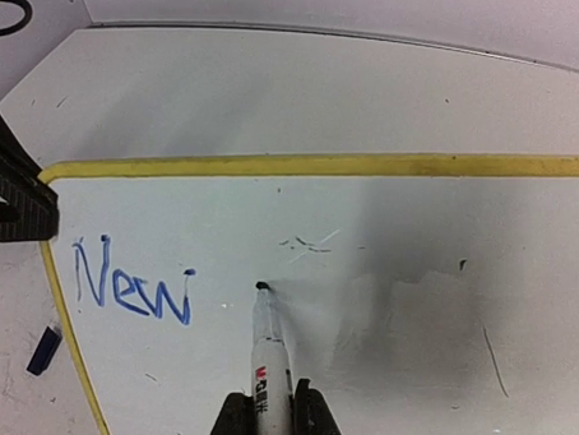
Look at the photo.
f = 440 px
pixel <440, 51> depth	48.3 centimetres.
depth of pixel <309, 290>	14.1 centimetres.
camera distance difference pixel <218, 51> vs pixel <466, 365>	41.6 centimetres.
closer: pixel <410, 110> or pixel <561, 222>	Pixel <561, 222>.
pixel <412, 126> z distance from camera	41.2 centimetres.
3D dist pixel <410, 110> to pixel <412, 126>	2.5 centimetres.
